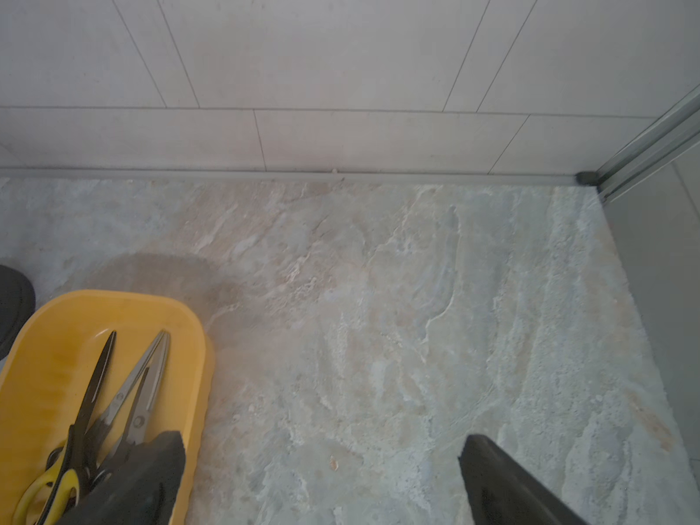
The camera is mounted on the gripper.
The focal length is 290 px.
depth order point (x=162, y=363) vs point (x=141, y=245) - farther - point (x=141, y=245)
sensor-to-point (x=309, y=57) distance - 300 millimetres
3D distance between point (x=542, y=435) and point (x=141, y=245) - 485 millimetres
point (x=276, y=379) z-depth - 299 millimetres
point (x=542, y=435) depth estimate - 306 millimetres
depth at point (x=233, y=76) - 308 millimetres
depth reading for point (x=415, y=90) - 337 millimetres
